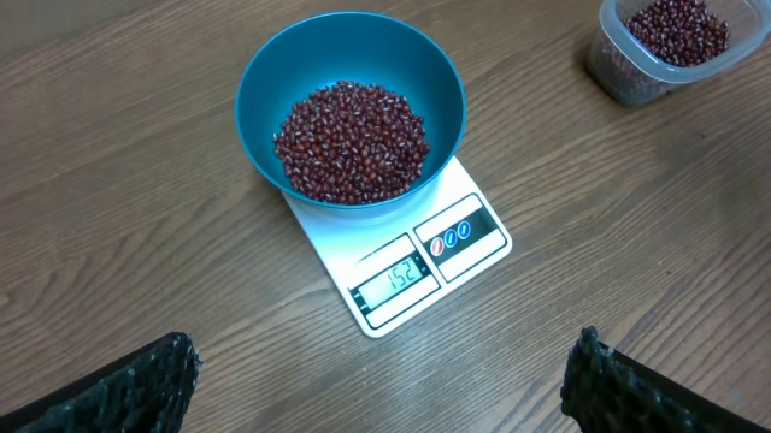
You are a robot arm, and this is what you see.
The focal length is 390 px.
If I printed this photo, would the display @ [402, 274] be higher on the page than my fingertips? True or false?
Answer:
True
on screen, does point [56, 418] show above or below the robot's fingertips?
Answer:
Below
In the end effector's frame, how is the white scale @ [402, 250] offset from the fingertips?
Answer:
Right by 1.3 cm / down by 10.0 cm / forward by 21.7 cm
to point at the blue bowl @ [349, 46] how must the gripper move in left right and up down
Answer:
Left by 3.2 cm / up by 5.7 cm
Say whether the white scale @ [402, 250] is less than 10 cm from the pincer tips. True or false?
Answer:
False
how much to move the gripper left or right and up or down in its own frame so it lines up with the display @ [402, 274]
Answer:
Right by 1.3 cm / down by 11.7 cm
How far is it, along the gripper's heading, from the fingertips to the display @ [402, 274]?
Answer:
Approx. 20.5 cm
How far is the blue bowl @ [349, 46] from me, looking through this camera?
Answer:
Approx. 33.3 cm
